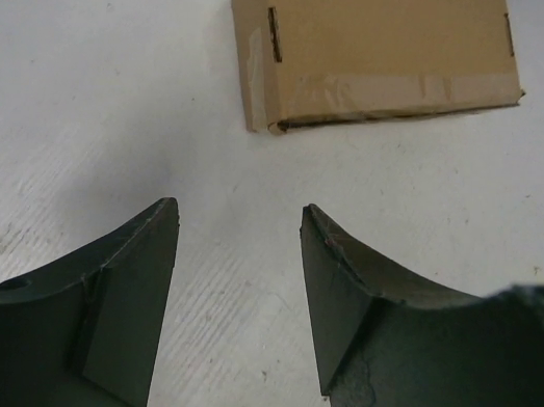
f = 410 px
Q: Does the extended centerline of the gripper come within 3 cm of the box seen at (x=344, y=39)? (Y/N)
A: N
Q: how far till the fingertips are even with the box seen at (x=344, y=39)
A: 12.0 cm
